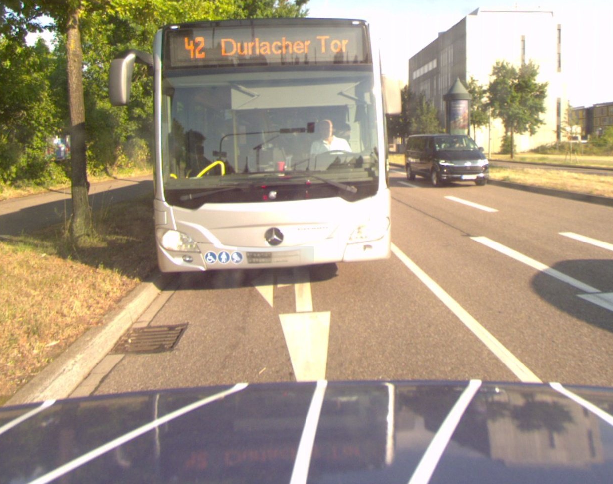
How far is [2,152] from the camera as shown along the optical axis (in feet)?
41.0

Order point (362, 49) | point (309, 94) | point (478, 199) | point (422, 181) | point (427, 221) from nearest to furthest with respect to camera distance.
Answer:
point (362, 49)
point (309, 94)
point (427, 221)
point (478, 199)
point (422, 181)

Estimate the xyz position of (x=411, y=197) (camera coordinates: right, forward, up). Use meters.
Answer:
(3.34, 14.10, 1.43)

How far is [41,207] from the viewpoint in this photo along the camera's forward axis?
38.5 feet

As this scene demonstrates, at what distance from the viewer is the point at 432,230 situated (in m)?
8.78

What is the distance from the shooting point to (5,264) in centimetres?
635

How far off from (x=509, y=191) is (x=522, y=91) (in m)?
36.5

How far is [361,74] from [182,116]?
8.96ft

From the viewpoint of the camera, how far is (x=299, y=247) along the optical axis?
4647 millimetres

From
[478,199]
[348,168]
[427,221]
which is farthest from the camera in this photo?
[478,199]

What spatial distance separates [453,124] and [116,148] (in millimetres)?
18223

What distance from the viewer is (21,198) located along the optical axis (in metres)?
13.2

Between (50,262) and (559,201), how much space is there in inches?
470

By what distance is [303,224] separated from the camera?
455cm

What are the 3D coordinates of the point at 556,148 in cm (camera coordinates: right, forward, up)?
(4052, 7013, 1507)

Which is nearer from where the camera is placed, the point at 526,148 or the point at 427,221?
the point at 427,221

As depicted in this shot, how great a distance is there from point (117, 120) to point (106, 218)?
264 inches

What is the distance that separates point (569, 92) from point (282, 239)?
85867 mm

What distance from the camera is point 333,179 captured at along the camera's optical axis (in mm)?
4832

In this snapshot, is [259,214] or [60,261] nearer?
[259,214]

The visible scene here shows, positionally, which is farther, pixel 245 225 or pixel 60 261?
pixel 60 261

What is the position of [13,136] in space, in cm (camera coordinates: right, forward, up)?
(-785, 1222, 288)

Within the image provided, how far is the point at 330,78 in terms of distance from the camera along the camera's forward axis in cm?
440
